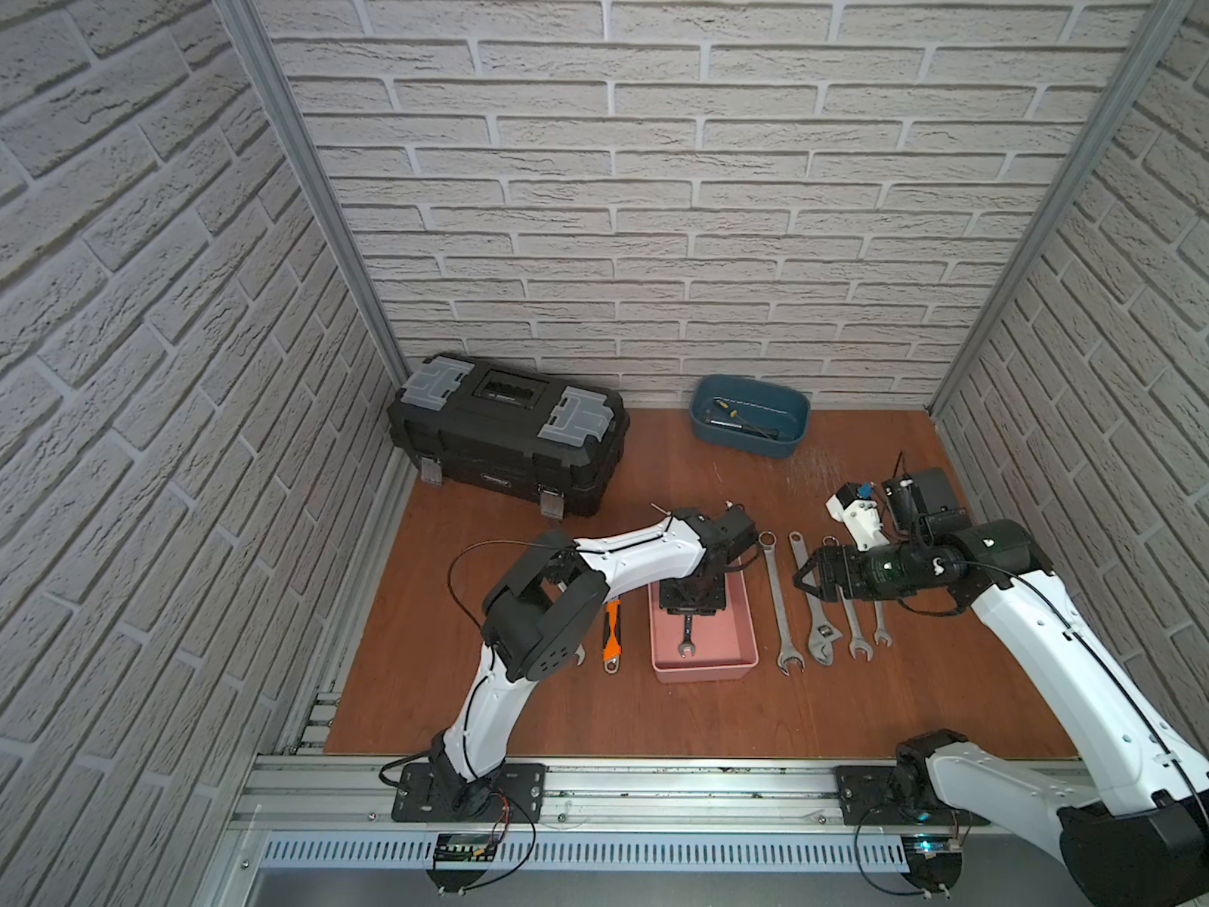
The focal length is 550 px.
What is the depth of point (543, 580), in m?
0.537
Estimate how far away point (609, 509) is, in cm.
106.8
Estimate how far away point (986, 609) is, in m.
0.500
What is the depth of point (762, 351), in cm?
115.9
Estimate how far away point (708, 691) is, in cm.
84.8
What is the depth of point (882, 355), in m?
1.169
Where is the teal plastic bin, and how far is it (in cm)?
(758, 415), 121.4 cm
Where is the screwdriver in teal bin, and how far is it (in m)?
(722, 414), 1.208 m
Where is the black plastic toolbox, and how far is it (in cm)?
(581, 433), 93.8 cm
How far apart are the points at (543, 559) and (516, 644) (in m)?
0.085
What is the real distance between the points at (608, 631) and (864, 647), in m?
0.418
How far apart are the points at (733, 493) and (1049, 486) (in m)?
0.533
